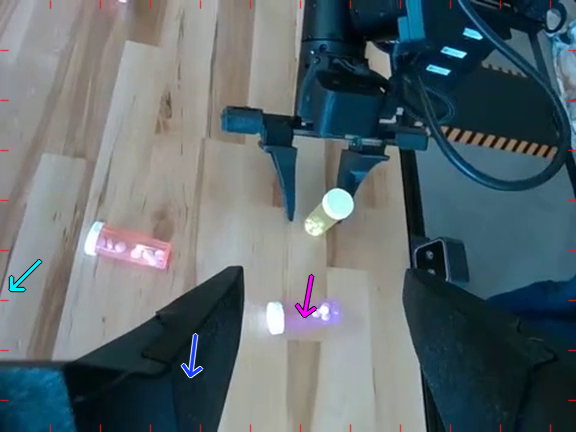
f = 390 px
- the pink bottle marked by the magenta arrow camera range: 35.6 cm
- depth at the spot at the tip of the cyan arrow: 29.9 cm
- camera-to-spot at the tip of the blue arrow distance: 6.3 cm
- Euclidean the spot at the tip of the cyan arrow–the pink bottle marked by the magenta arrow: 23.6 cm
